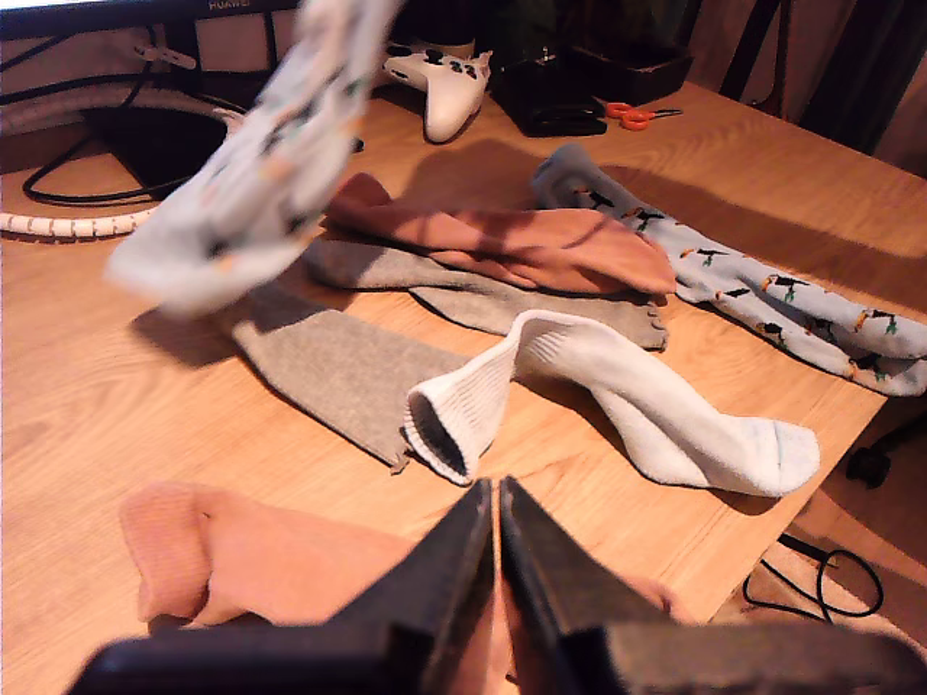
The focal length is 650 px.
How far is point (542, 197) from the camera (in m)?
0.514
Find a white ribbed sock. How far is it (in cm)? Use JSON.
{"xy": [681, 442], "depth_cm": 32.7}
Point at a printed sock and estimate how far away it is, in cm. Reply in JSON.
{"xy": [223, 235], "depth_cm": 30.8}
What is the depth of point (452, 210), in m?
0.464
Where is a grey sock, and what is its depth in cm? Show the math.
Pixel: (474, 300)
Opposite edges: (307, 266), (666, 331)
Apparent span = sqrt((666 - 307)**2 + (331 - 266)**2) = 365 px
Real span ~ 23.5 cm
Depth = focal length * real span / apparent span = 650 * 23.5 / 365 = 41.8 cm
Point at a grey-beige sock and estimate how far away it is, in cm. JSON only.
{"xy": [349, 372], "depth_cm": 36.3}
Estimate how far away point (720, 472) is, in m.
0.323
